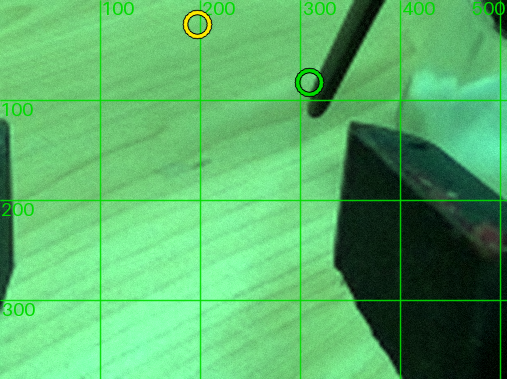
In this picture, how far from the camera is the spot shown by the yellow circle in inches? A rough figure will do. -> 12 in.
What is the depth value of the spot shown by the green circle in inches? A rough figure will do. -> About 11 in from the camera.
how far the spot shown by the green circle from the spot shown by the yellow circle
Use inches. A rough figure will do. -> About 2 in, straight-line.
